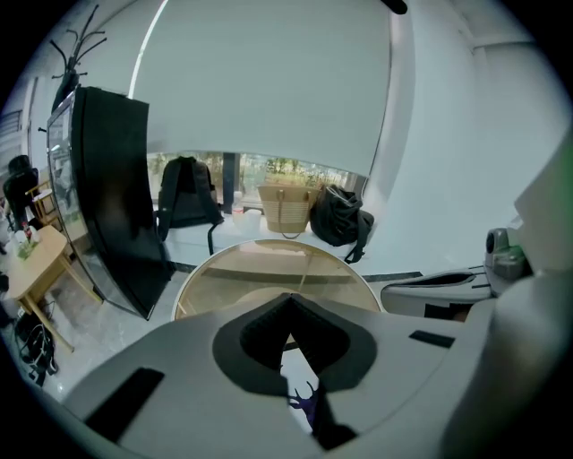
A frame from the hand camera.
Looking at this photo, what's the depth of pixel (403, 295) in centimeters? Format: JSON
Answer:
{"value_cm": 8.4}
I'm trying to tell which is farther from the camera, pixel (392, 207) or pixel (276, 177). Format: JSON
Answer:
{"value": "pixel (276, 177)"}
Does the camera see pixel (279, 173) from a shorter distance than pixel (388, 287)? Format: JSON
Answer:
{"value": false}
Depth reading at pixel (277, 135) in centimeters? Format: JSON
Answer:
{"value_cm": 64.2}
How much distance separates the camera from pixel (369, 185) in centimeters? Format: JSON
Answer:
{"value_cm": 82.4}
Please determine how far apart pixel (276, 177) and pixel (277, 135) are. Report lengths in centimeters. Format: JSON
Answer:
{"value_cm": 44.9}
